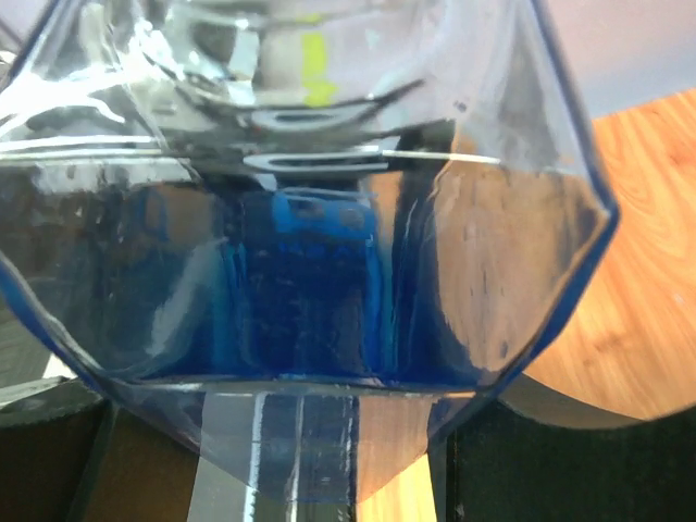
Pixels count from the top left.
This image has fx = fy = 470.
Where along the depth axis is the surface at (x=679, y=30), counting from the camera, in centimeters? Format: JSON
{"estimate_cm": 60}

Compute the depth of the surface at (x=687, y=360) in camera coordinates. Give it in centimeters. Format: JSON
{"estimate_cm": 45}

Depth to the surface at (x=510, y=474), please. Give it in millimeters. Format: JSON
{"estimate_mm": 69}

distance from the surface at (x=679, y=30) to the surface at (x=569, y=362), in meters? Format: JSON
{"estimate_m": 0.45}

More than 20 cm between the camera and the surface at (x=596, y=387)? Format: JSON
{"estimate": true}

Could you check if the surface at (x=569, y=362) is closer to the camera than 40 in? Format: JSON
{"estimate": true}

